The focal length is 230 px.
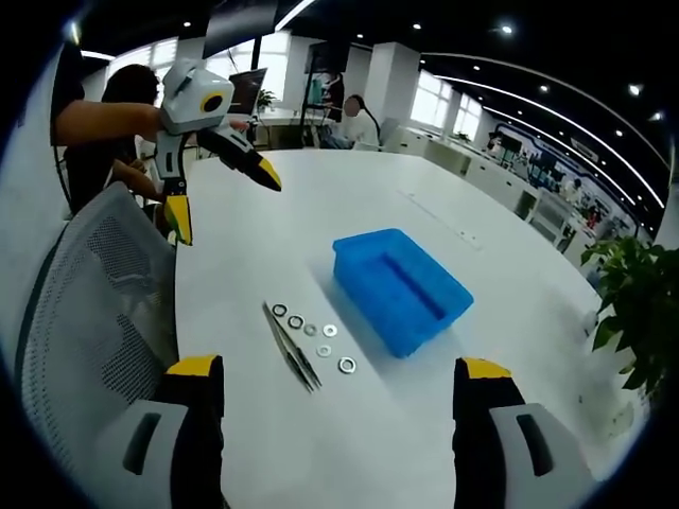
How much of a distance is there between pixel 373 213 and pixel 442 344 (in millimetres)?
320

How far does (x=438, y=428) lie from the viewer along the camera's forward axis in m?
0.169

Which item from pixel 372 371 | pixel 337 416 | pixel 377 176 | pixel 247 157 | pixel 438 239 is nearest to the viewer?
pixel 337 416

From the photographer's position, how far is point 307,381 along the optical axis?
0.198m

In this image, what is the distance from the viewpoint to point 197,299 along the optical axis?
0.244 meters

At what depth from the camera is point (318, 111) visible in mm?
2040

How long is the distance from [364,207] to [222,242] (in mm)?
316

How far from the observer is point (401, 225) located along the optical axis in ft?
1.545

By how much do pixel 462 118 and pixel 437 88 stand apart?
114.4cm

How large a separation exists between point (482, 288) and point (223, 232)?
18.75 inches

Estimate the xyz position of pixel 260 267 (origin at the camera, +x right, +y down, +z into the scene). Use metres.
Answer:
(-0.116, 0.011, 0.308)

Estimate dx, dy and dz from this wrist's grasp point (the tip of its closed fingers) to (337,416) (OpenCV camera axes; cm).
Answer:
(-0.7, 8.6, 5.0)

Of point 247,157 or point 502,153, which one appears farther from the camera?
point 502,153

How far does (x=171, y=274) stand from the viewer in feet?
0.953

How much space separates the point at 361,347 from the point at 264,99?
3.486m

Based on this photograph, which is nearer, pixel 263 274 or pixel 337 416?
pixel 337 416

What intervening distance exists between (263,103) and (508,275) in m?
3.434

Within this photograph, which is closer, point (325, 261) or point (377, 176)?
point (325, 261)

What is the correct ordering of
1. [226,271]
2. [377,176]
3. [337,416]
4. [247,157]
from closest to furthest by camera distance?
1. [337,416]
2. [247,157]
3. [226,271]
4. [377,176]

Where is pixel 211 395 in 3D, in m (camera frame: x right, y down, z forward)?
(-0.052, 0.054, 0.067)

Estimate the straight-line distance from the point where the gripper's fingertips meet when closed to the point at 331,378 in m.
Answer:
0.101

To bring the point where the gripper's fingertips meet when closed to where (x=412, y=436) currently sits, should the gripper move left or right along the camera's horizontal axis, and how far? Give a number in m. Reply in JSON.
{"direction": "right", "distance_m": 0.066}

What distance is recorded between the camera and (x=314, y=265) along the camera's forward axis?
33.2 centimetres

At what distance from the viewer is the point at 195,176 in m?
0.536

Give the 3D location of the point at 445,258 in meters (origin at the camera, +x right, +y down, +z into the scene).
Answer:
(0.202, -0.004, 0.406)

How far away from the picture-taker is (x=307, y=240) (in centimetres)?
37.4

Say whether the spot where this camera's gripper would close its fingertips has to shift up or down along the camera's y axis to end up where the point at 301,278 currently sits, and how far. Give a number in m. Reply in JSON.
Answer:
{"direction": "up", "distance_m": 0.036}
